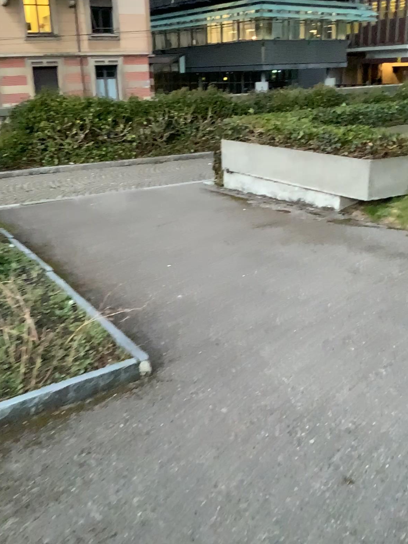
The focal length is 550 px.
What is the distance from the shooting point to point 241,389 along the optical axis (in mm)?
2608

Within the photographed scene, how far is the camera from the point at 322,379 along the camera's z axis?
2.66 m

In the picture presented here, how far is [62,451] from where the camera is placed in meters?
2.23

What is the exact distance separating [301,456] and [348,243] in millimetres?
2792

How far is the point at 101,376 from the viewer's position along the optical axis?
2606 mm

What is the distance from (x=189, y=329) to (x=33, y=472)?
4.40 ft

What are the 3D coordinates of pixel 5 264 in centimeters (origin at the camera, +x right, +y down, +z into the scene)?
(-148, -6, 412)

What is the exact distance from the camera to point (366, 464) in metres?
2.10

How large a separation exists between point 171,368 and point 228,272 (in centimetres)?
147

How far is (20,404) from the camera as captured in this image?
246 cm

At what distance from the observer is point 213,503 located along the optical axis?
76.4 inches

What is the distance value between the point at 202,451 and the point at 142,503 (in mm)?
331

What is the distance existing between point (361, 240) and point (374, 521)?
3132 millimetres

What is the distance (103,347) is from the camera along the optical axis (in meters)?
2.98

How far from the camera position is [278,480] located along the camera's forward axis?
2031 mm

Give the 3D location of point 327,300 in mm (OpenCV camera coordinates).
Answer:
(792, 184, 3545)

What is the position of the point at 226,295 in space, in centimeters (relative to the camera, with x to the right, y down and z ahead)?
(15, 16, 374)

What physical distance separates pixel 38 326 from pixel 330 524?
2021mm
